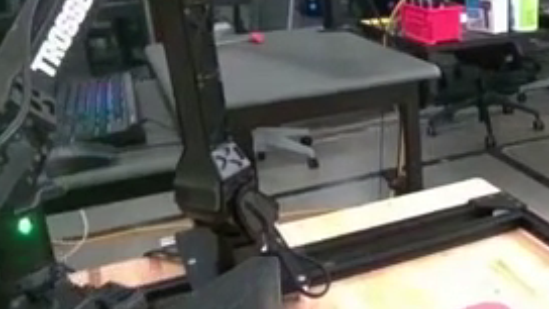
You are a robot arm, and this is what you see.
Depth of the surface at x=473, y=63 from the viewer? It's 371.8 centimetres away.
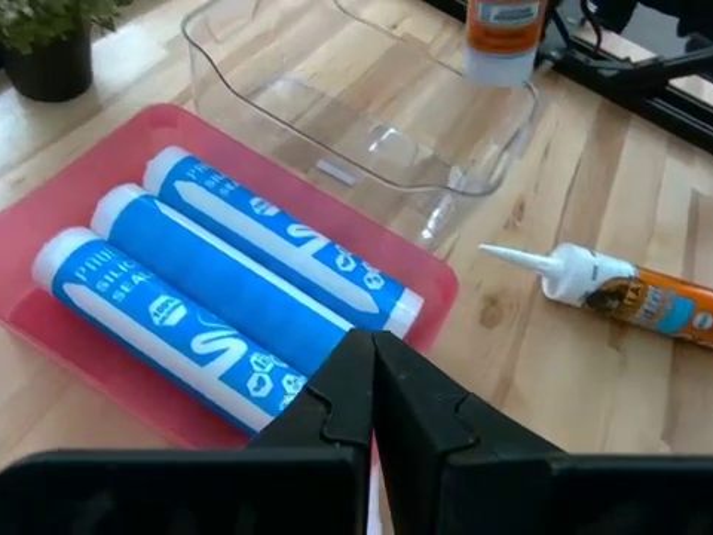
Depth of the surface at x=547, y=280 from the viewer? It's 42.7 centimetres away.
